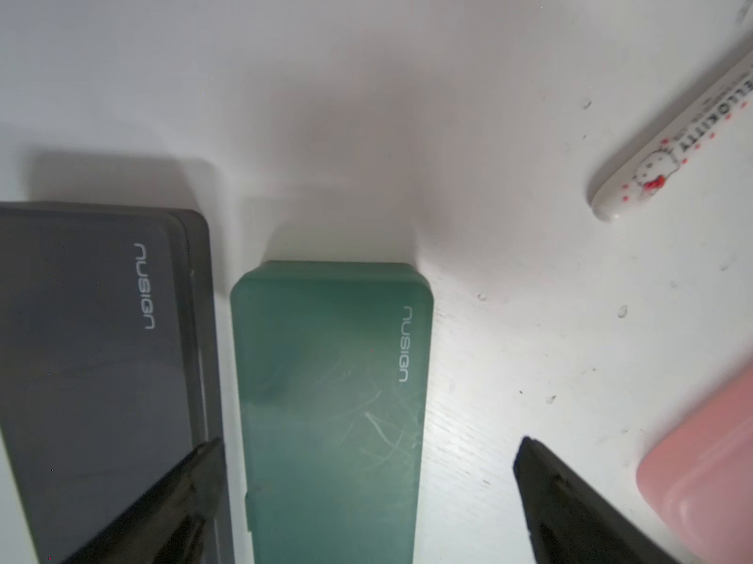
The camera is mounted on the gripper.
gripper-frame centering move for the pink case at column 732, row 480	right 6.5 inches, then down 2.2 inches
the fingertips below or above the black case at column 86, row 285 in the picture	below
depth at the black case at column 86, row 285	3.9 inches
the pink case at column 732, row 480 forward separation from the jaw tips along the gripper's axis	1.1 inches
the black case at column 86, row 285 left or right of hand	left
